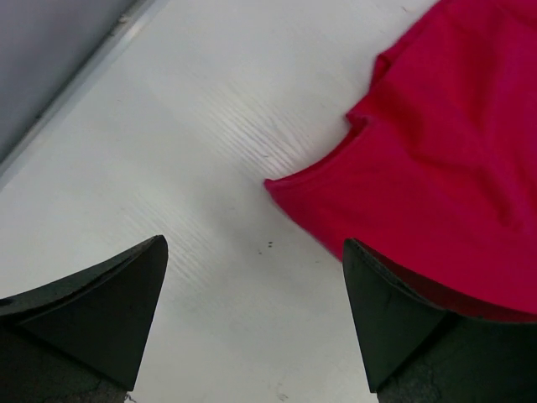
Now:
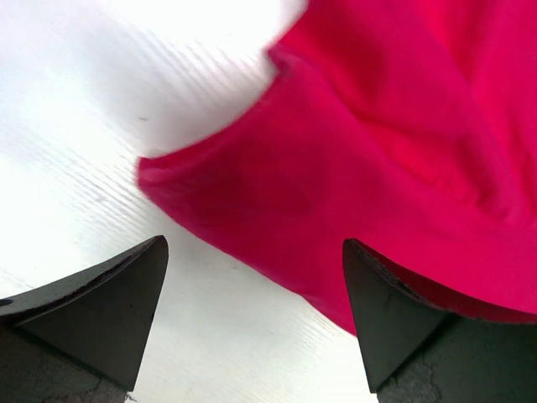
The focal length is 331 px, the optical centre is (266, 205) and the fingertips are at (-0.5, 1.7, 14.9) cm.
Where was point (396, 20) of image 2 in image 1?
[428, 95]
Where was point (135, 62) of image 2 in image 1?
[264, 122]
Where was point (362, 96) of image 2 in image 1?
[409, 141]
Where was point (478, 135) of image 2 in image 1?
[492, 169]
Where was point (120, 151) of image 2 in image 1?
[250, 176]
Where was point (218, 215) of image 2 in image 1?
[314, 218]
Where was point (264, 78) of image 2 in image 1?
[343, 131]
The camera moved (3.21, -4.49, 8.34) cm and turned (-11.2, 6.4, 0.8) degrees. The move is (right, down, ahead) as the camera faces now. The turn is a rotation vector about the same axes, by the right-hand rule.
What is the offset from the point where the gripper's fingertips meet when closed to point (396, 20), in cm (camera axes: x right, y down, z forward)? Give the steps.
Match in image 1: (428, 95)
Lens distortion: small
With the camera's turn undone = (428, 95) rotated by (11.2, -6.4, -0.8) degrees = (394, 23)
Shift in y = 23 − 20 = 3 px, too small to triangulate
Depth by eye ≈ 15.9 cm
Right of the camera = (x − centre x) × depth / focal length = (396 − 266) × 15.9 / 331 = 6.2 cm
Down from the camera = (y − centre y) × depth / focal length = (20 − 205) × 15.9 / 331 = -8.9 cm
From the fingertips = (right, down, depth) − fingertips = (6.2, -8.9, 15.9) − (-0.5, 1.7, 14.9) = (6.7, -10.6, 1.0) cm
Would the fingertips close on that exact spot? no
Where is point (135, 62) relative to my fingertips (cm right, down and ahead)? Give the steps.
Match in image 1: (264, 122)
Lens distortion: small
With the camera's turn undone = (264, 122) rotated by (11.2, -6.4, -0.8) degrees = (223, 48)
Shift in x = 223 − 135 = 88 px
Pixels from centre = 223 − 266 = -43 px
Depth = (focal length × move right − pixels from centre × move ahead) / shift = (331 × 3.21 − (-43) × 8.34) / 88 = (1062.51 − (-358.62)) / 88 = 1421.13 / 88 = 16.1 cm
Right of the camera = (x − centre x) × depth / focal length = (135 − 266) × 16.1 / 331 = -6.4 cm
Down from the camera = (y − centre y) × depth / focal length = (62 − 205) × 16.1 / 331 = -7.0 cm
From the fingertips = (right, down, depth) − fingertips = (-6.4, -7.0, 16.1) − (-0.5, 1.7, 14.9) = (-5.9, -8.7, 1.2) cm
Would the fingertips close on that exact spot? no
